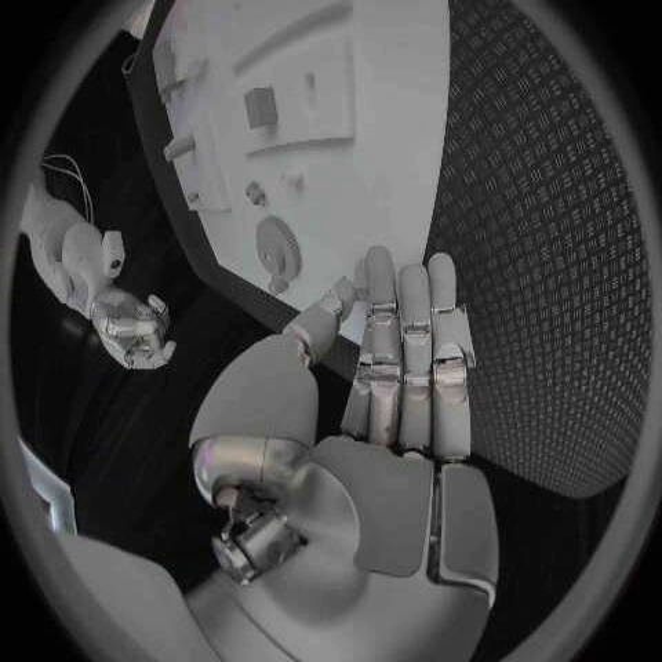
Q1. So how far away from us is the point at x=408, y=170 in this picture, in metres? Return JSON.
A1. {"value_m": 0.083}

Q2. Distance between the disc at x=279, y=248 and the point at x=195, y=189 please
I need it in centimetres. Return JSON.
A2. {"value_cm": 17.8}

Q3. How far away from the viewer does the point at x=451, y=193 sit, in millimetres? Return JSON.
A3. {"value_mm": 81}

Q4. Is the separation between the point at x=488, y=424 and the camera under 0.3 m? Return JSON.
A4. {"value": true}

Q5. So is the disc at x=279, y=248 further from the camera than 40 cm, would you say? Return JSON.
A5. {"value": false}

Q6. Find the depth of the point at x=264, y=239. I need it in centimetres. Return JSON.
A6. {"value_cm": 16.9}

